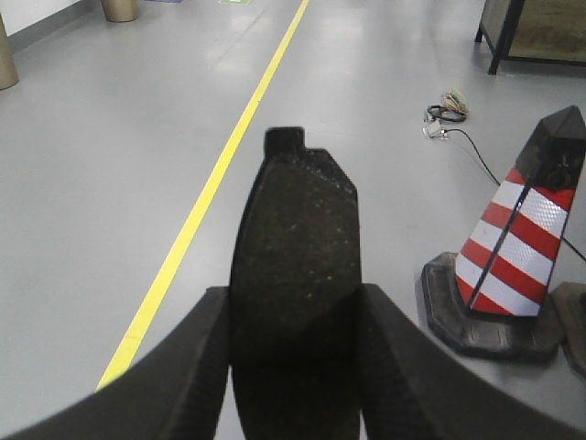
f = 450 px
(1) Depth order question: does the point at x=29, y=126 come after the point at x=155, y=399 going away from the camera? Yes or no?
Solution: yes
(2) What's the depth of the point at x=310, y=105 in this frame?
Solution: 2.44 metres
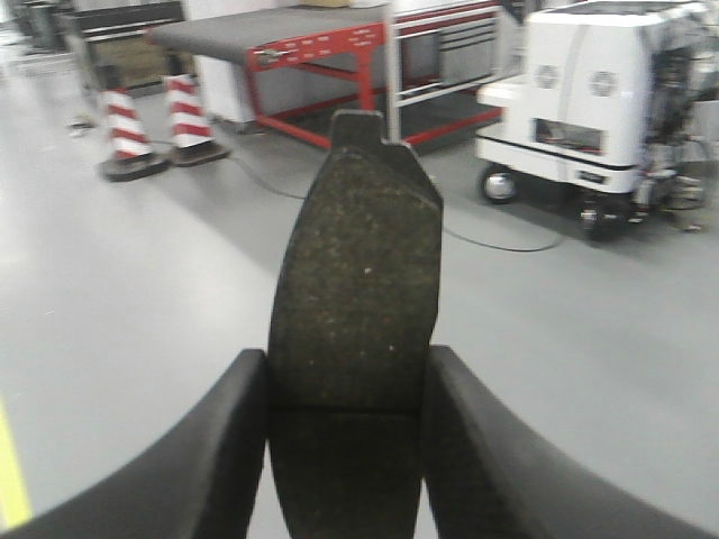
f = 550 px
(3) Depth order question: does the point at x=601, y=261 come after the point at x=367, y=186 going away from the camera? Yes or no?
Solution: yes
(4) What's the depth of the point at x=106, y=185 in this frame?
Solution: 3.18 metres
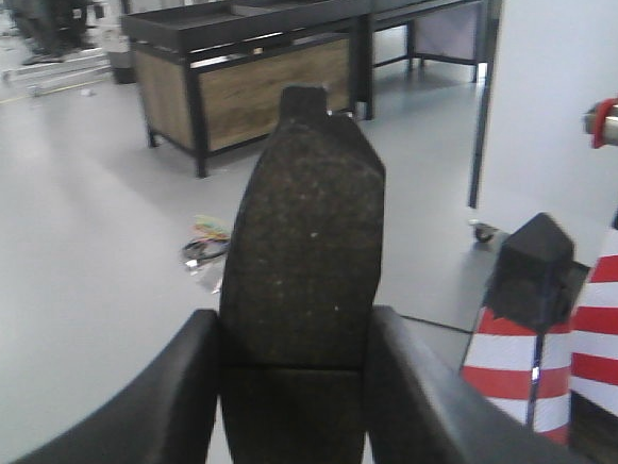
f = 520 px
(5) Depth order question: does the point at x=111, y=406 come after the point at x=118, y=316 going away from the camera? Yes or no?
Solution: no
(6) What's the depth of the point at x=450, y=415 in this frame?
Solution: 0.08 metres
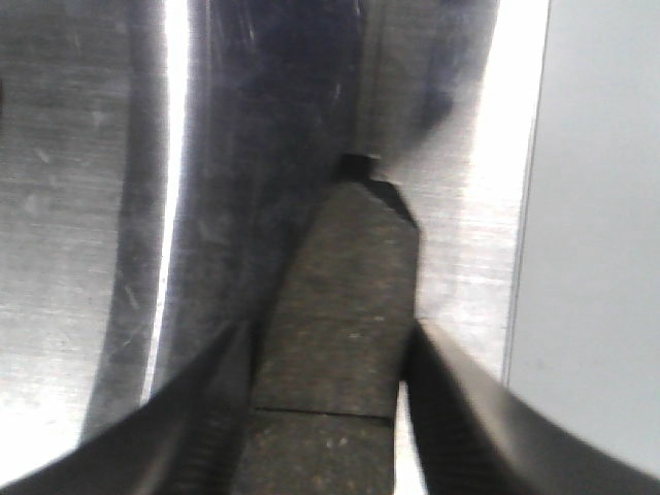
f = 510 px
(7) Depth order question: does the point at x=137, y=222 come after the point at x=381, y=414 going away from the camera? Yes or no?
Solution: yes
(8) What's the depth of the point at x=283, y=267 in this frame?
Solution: 0.14 metres
